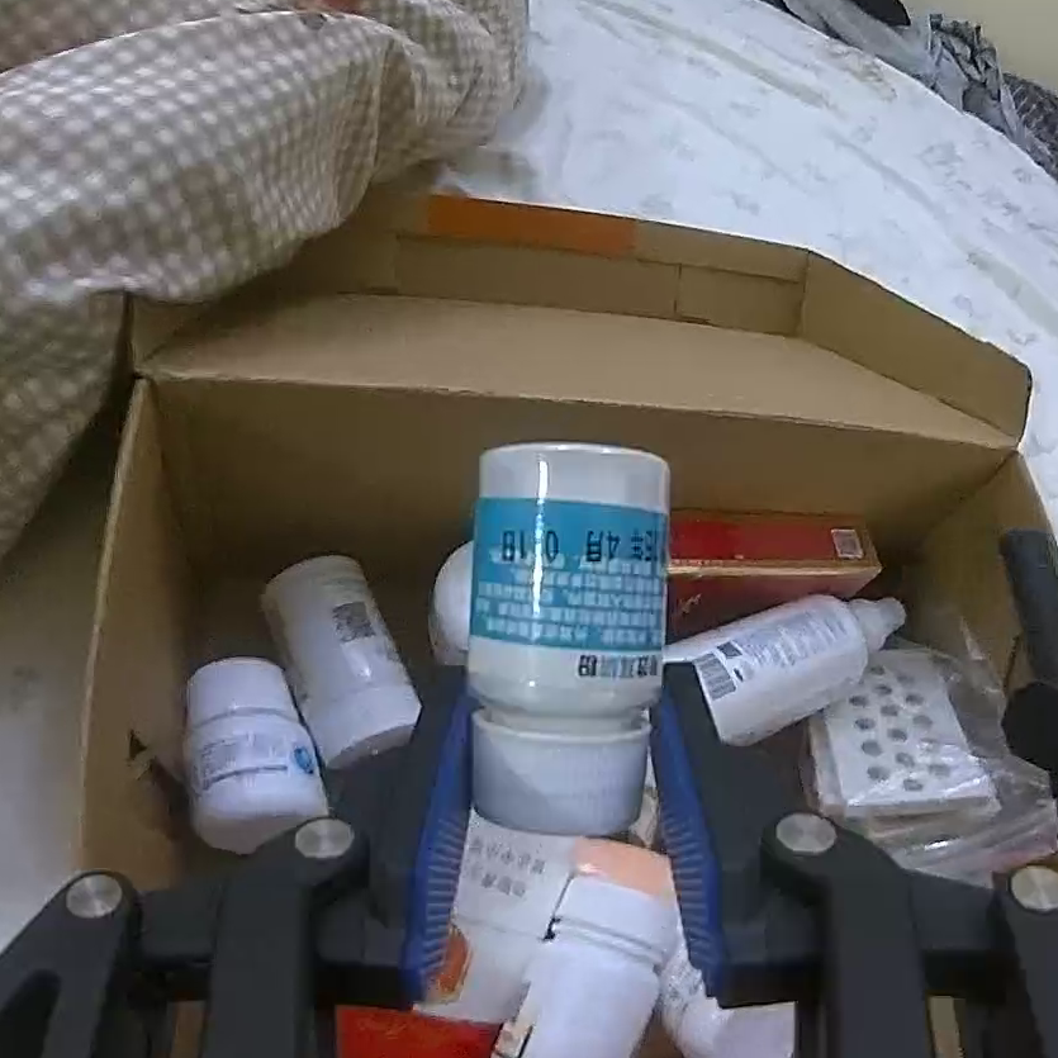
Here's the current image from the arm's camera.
Prompt: I'd like to know the width of the teal label. In inches, please.
Response: 1.1 inches

Prompt: How far is the teal label near (563, 572) away from the cardboard box near (323, 411) in inches?
Response: 4.2 inches

Prompt: Checking: how far is the teal label from my camera right now in inches?
Response: 4.3 inches

